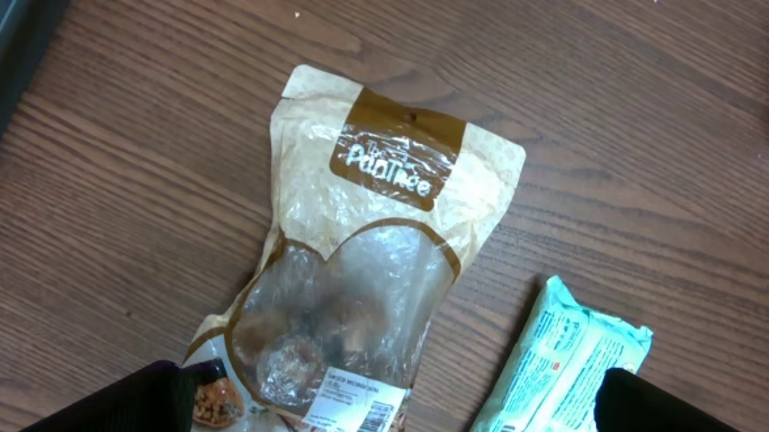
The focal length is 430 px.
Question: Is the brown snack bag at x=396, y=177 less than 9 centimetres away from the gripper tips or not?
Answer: No.

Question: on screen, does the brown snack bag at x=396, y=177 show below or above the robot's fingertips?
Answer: Above.

